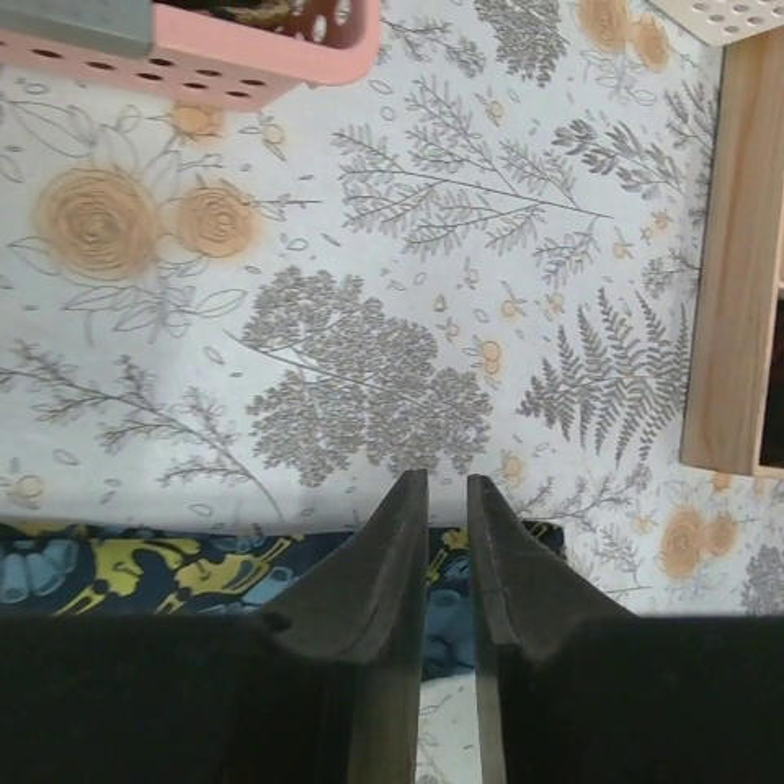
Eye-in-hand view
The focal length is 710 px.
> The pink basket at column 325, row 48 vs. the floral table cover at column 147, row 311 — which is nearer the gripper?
The pink basket is the closer one.
